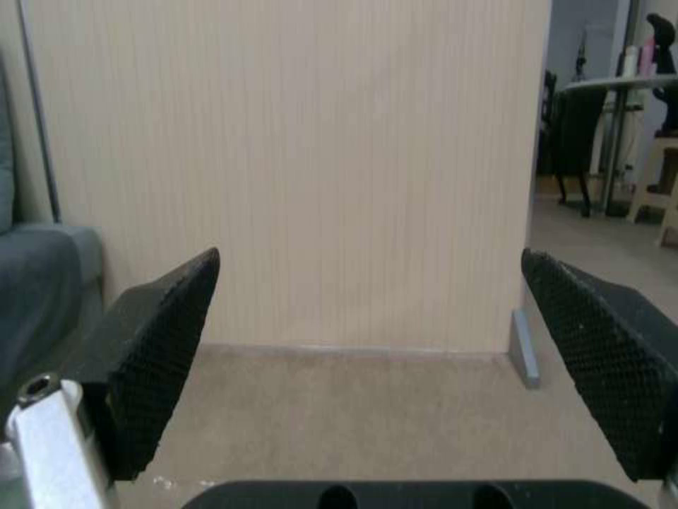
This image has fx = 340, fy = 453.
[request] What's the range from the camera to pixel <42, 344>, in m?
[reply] 0.797 m
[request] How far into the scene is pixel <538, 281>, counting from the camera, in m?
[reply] 0.114 m
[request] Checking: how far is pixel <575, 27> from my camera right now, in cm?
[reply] 359.0 cm
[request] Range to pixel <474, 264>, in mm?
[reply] 982 mm
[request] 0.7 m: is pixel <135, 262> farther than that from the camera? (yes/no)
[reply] yes
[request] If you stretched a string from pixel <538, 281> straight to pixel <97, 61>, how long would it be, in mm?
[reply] 1142 mm
